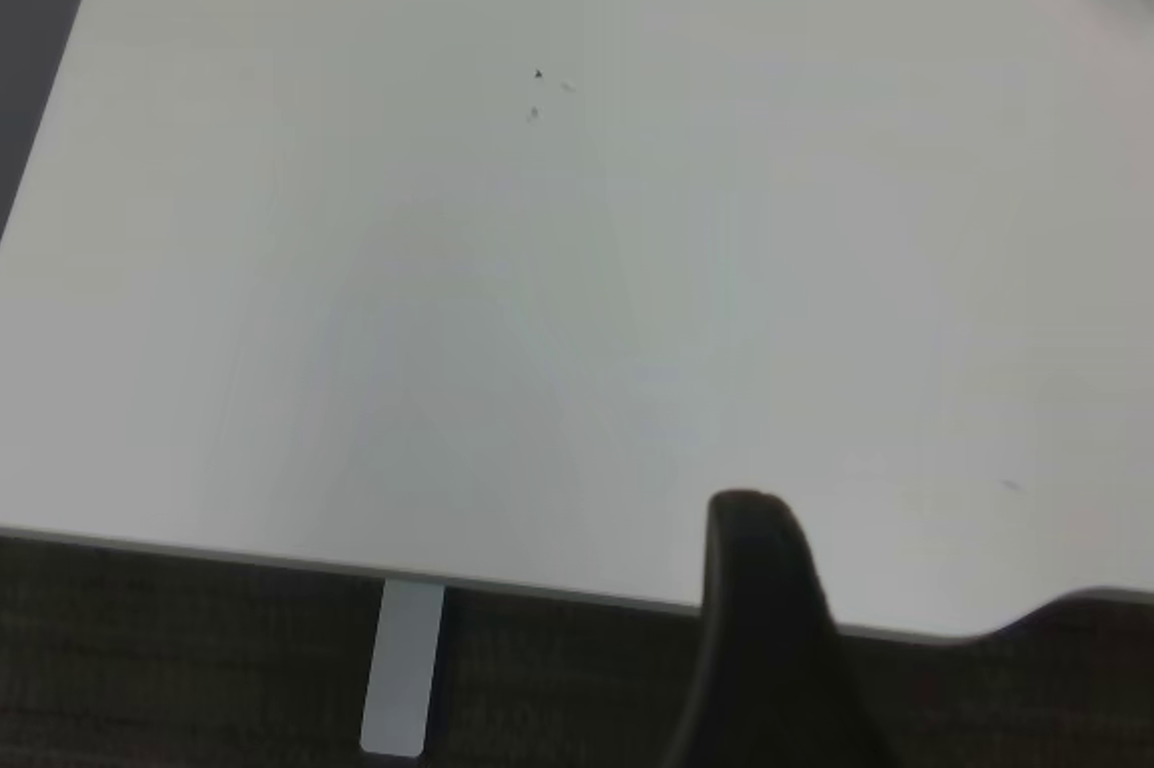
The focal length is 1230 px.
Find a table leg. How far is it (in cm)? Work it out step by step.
Pixel: (398, 698)
Edge pixels: (372, 664), (431, 672)
Size in pixels = √((431 - 372)² + (672 - 664)²) = 60 px
Actual size ≈ 6.7 cm
Distance from the camera = focal length × actual size / size in pixels = 1230 × 6.7 / 60 = 137.3 cm
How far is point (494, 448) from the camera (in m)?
0.493
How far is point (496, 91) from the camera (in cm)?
57.2
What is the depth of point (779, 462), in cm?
49.1
